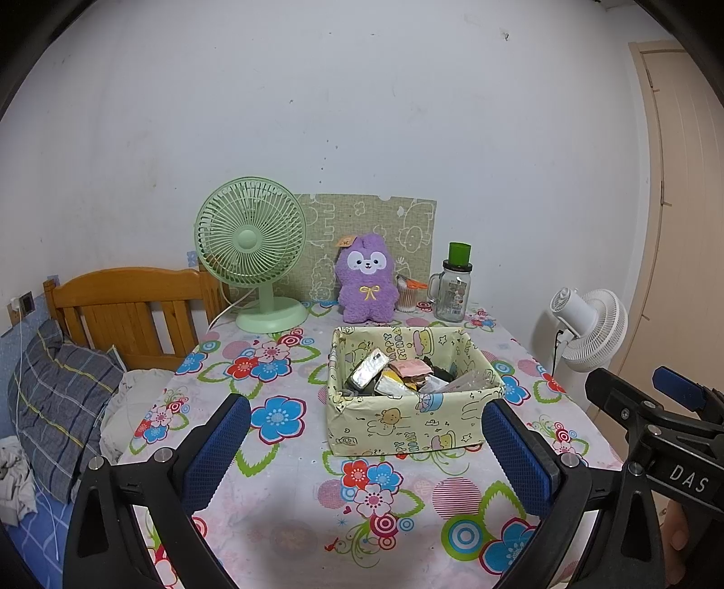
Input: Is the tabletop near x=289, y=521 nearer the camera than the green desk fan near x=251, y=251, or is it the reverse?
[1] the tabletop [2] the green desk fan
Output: 1
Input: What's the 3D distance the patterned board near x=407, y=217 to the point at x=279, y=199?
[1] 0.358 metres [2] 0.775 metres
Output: 1
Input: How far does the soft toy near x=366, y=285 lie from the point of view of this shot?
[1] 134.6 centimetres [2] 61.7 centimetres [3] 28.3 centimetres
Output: 2
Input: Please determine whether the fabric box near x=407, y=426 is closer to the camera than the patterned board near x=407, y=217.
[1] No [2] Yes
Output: 2
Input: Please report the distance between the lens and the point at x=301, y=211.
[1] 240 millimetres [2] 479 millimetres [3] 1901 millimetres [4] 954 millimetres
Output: 2
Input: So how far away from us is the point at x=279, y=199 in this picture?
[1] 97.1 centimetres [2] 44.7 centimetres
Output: 2
